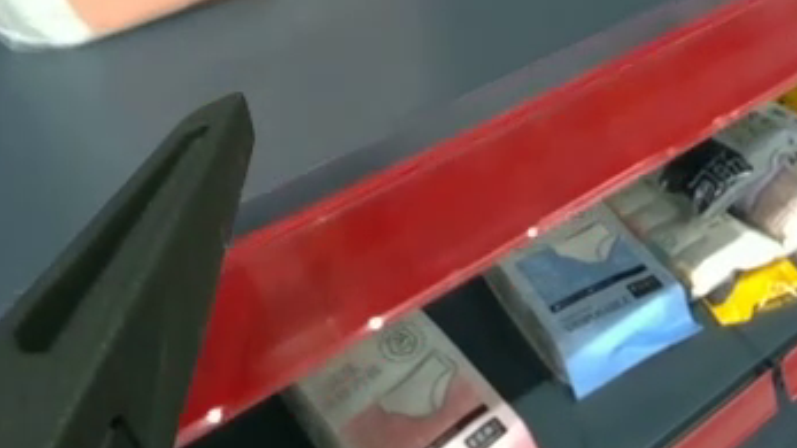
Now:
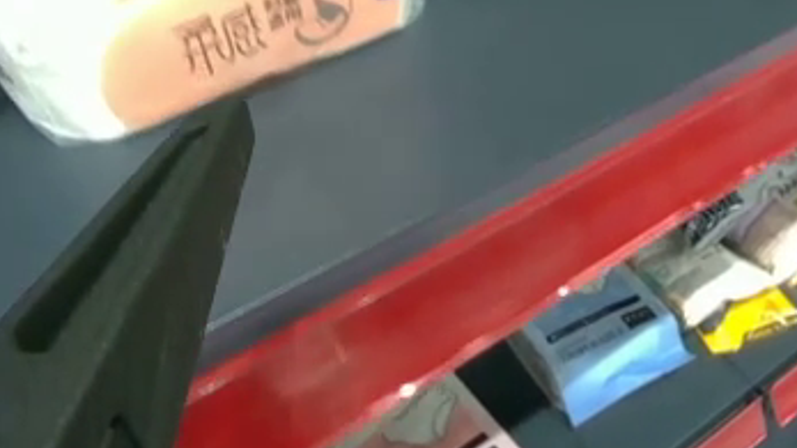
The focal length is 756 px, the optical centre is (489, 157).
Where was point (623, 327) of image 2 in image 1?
[629, 296]
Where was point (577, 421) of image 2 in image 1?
[581, 393]
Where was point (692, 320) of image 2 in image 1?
[700, 290]
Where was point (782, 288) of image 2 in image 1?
[792, 258]
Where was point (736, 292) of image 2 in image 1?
[745, 262]
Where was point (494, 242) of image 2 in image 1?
[494, 148]
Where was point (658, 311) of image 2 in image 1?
[664, 280]
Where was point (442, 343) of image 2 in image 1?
[435, 260]
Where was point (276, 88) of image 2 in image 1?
out of view
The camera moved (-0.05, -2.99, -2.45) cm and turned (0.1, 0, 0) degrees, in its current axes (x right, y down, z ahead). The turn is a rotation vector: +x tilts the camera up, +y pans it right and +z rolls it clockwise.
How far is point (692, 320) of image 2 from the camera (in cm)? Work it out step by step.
Match in image 1: (700, 290)
Lens distortion: small
Corrected for the turn = (700, 290) rotated by (-0.1, 0, 0) degrees = (700, 291)
Disparity in y = 291 - 320 = -29 px
Pixels from centre = 291 - 157 = 134 px
Depth = (focal length · move down - pixels from centre · move ahead) / disparity = (756 · (-2.99) - 134 · (-2.45)) / (-29) = (-2260.44 - (-328.3)) / (-29) = -1932.14 / (-29) = 66.6 cm
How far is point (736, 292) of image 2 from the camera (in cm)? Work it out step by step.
Match in image 1: (745, 262)
Lens distortion: small
Corrected for the turn = (745, 262) rotated by (-0.1, 0, 0) degrees = (745, 263)
Disparity in y = 263 - 292 = -29 px
Pixels from centre = 263 - 157 = 106 px
Depth = (focal length · move down - pixels from centre · move ahead) / disparity = (756 · (-2.99) - 106 · (-2.45)) / (-29) = (-2260.44 - (-259.7)) / (-29) = -2000.74 / (-29) = 69.0 cm
